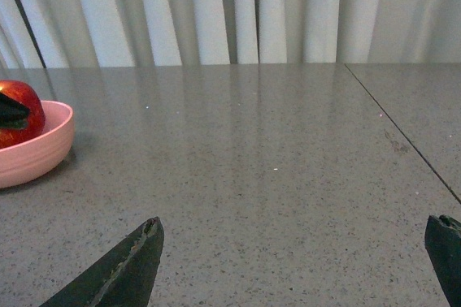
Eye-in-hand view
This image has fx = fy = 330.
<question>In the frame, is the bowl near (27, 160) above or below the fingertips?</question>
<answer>Above.</answer>
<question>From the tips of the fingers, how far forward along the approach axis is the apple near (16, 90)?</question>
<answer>~0.234 meters.</answer>
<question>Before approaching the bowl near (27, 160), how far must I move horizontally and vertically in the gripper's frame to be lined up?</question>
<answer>Left: 0.220 meters and down: 0.084 meters.</answer>
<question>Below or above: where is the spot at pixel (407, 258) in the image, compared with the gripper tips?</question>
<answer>Below.</answer>
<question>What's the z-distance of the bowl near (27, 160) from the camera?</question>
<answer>~0.294 meters.</answer>
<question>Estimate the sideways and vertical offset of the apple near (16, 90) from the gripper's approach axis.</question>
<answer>Left: 0.253 meters and down: 0.039 meters.</answer>
